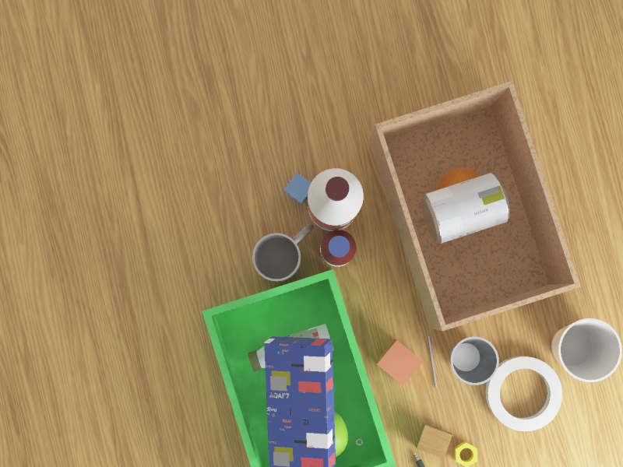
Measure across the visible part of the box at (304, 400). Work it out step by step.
Physical size ≈ 9.6 cm
Opposite edges: (266, 402), (333, 400)
Size in pixels = √((333 - 266)² + (402 - 400)²) = 67 px
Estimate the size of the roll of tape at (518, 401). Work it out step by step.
Physical size ≈ 11.0 cm
Opposite edges: (504, 424), (544, 362)
Size in pixels = √((544 - 504)² + (424 - 362)²) = 74 px
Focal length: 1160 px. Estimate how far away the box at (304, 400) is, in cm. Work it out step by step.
Depth = focal length × physical size / size in pixels = 1160 × 9.6 / 67 = 166.2 cm
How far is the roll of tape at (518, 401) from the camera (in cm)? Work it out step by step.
Depth = focal length × physical size / size in pixels = 1160 × 11.0 / 74 = 172.4 cm
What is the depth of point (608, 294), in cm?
175.8
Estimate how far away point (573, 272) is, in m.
1.590
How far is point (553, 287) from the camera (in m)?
1.650
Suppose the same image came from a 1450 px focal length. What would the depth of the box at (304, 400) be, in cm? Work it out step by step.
Depth = focal length × physical size / size in pixels = 1450 × 9.6 / 67 = 207.8 cm
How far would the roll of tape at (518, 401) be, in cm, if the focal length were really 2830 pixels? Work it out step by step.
Depth = focal length × physical size / size in pixels = 2830 × 11.0 / 74 = 420.7 cm
